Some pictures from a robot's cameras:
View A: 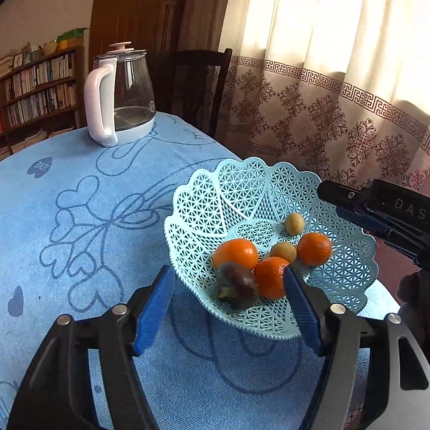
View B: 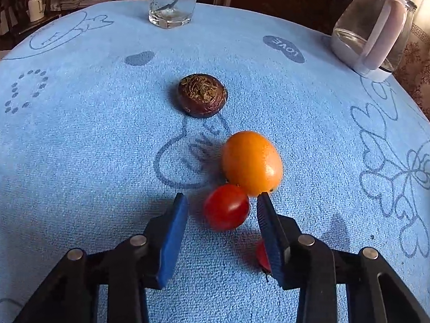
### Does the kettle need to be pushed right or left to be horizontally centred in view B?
left

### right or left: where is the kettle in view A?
left

